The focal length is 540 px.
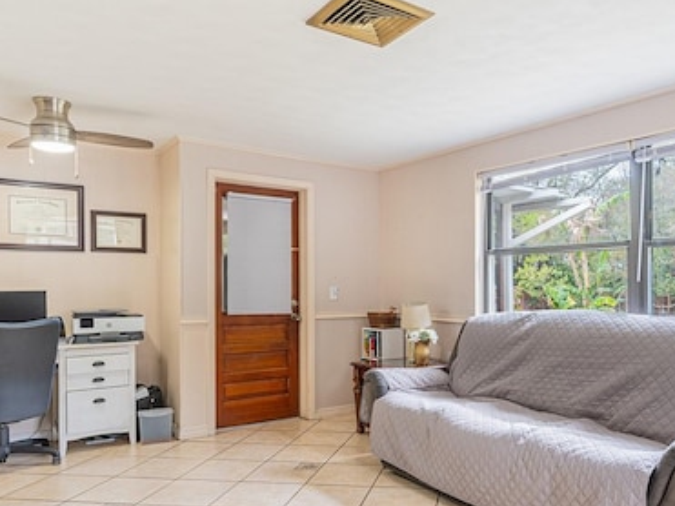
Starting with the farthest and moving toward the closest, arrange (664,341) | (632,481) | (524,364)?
1. (524,364)
2. (664,341)
3. (632,481)

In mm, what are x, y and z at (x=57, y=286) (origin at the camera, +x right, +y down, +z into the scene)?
(-2100, 263, 3934)

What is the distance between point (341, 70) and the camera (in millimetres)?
2816

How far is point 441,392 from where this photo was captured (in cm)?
352

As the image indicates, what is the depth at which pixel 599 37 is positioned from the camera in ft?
8.21

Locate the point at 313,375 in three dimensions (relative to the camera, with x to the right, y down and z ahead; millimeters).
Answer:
(-210, 1080, 4565)

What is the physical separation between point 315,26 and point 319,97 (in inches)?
34.0

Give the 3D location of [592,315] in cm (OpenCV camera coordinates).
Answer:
(146, 37, 311)

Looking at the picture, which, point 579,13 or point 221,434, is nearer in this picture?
point 579,13

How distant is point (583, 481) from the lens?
2.16 m

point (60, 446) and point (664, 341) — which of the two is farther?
point (60, 446)

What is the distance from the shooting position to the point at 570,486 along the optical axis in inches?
86.2

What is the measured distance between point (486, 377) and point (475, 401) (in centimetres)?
20

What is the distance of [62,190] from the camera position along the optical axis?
402 cm

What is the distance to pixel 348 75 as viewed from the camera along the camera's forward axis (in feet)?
9.47

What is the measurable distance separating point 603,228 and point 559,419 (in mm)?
1316

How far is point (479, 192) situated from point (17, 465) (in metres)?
3.76

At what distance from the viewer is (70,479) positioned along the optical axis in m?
3.07

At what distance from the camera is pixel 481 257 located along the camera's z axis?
13.4 feet

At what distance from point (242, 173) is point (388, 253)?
153cm

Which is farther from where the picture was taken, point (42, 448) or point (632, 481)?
point (42, 448)

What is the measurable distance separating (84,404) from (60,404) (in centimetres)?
15

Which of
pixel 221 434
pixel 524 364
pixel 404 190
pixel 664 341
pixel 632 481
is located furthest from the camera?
pixel 404 190
